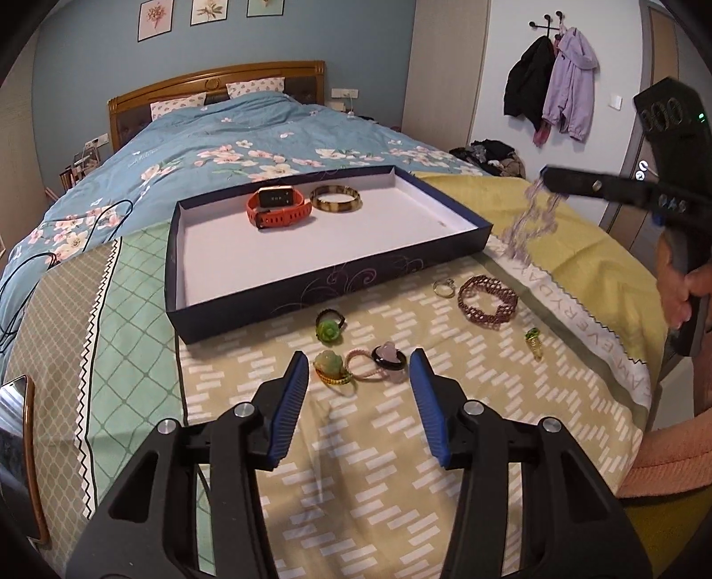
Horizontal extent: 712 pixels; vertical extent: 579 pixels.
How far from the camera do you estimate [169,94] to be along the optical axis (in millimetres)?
1270

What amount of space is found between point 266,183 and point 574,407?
378 mm

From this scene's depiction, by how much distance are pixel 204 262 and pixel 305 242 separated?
0.099 m

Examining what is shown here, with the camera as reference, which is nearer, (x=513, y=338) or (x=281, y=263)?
(x=513, y=338)

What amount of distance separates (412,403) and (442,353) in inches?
1.73

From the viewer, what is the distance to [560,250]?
11.81 inches

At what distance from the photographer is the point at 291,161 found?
2.126ft

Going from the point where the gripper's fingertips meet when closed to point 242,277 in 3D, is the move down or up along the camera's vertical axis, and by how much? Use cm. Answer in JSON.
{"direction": "up", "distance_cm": 4.3}

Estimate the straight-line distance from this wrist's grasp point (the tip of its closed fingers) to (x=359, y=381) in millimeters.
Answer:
34

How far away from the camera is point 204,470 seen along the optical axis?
0.101 meters

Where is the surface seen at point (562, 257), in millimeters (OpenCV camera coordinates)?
(266, -39, 287)

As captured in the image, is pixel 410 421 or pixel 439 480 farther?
pixel 410 421

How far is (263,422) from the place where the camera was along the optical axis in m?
0.072

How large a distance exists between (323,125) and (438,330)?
133.9 cm

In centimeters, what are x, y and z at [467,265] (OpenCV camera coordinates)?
(10.6, -2.1, 25.4)

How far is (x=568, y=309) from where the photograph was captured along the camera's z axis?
0.712 ft

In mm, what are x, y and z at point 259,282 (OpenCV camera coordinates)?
(-80, -4, 211)

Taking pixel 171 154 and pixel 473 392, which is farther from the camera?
pixel 171 154

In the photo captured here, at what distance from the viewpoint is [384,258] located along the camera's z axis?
8.02 inches

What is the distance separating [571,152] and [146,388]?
75.30 inches

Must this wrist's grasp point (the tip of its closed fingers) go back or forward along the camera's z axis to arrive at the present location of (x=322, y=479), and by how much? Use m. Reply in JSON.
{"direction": "back", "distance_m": 0.020}

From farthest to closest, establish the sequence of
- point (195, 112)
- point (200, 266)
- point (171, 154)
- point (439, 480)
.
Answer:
point (195, 112)
point (171, 154)
point (200, 266)
point (439, 480)

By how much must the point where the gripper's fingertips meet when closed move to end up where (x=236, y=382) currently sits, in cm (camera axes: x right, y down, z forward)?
(-7.3, 2.3, 1.5)

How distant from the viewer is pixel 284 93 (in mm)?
1681

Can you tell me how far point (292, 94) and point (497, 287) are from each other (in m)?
2.217

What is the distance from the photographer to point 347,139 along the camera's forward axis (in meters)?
1.002

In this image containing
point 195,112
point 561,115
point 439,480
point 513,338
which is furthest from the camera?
point 195,112
